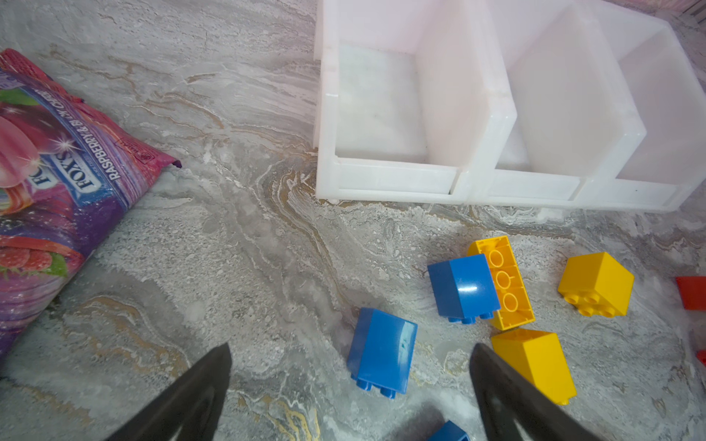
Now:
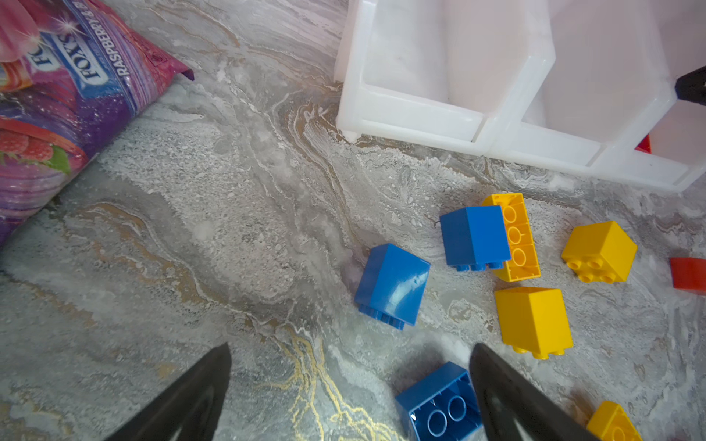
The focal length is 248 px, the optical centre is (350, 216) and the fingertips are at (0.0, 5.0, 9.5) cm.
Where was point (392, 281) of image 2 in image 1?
[379, 348]
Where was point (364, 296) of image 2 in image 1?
[356, 361]
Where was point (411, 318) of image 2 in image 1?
[401, 386]
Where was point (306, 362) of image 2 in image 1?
[302, 437]
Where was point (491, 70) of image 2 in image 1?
[460, 125]
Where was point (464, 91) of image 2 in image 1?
[440, 143]
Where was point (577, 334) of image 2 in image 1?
[585, 373]
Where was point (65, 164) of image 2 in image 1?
[63, 268]
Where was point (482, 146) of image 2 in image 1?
[461, 196]
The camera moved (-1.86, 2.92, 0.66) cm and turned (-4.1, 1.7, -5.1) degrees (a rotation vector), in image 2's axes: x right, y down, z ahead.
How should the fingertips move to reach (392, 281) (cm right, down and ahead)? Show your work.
Same point in image 1: (379, 348)
Lens distortion: small
Corrected for the turn = (379, 348) rotated by (4.1, -1.7, 5.1) degrees = (360, 327)
Parallax in y = 327 - 281 = 46 px
Pixels from centre = 327 - 216 = 111 px
Depth = (focal length · move down - pixels from centre · move ahead) / parallax = (248 · 2.92 - 111 · 0.66) / 46 = (724.16 - 73.26) / 46 = 650.9 / 46 = 14.2 cm
Right of the camera ≈ 2.4 cm
Down from the camera ≈ 3.5 cm
Offset = (right, down, depth) - fingertips = (2.4, 3.5, 14.2) - (0.0, 5.0, 9.5) = (2.4, -1.5, 4.7) cm
Is that point where the fingertips would close? no
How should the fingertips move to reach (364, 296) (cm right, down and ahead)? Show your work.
Same point in image 1: (356, 361)
Lens distortion: small, but non-square pixels can throw off triangulation
Estimated depth ≈ 15.6 cm
Right of the camera ≈ 0.9 cm
Down from the camera ≈ 4.7 cm
Offset = (right, down, depth) - fingertips = (0.9, 4.7, 15.6) - (0.0, 5.0, 9.5) = (0.9, -0.3, 6.1) cm
Is that point where the fingertips would close? no
